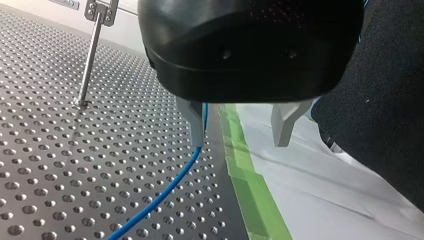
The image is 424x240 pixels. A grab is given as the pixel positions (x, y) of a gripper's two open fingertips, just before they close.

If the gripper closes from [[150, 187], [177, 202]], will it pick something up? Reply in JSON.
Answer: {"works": false, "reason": "misses"}

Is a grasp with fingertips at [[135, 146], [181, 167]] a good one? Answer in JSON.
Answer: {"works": false, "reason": "misses"}

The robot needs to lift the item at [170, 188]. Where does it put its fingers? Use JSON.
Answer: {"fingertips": [[169, 171], [194, 184]]}

